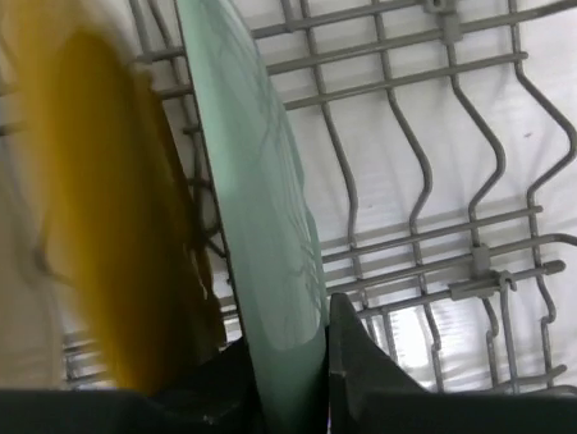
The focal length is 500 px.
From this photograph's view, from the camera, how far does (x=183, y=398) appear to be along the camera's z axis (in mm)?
73

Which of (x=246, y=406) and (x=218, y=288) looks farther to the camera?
(x=218, y=288)

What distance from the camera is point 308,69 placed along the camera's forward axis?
0.705 ft

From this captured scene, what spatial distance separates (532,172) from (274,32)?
0.435 feet

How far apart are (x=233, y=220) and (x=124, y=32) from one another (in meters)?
0.15

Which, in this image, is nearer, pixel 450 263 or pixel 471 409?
pixel 471 409

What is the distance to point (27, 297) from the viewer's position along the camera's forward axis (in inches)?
7.19

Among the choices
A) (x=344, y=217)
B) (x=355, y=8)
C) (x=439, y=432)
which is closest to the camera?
(x=439, y=432)

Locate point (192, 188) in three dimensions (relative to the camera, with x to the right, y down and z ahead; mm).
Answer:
(-42, -12, 226)

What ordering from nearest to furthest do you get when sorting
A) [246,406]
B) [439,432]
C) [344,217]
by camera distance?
1. [439,432]
2. [246,406]
3. [344,217]

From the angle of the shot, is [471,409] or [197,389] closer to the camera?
[471,409]

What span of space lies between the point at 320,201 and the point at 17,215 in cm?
12.0

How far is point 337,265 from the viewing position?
0.23 meters

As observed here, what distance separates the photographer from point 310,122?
220 millimetres

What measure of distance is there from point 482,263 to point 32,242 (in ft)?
0.64

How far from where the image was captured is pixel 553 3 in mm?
210

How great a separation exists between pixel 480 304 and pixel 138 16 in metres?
0.20

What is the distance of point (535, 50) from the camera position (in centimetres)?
21.5

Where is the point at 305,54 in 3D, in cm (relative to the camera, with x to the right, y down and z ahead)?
(0.7, -6.8, 21.3)

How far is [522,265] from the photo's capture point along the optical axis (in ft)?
0.78

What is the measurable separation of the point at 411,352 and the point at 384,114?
0.385 feet

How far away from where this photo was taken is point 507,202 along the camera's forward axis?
0.23 metres

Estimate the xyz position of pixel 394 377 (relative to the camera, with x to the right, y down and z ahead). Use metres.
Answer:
(0.018, 0.027, 0.082)
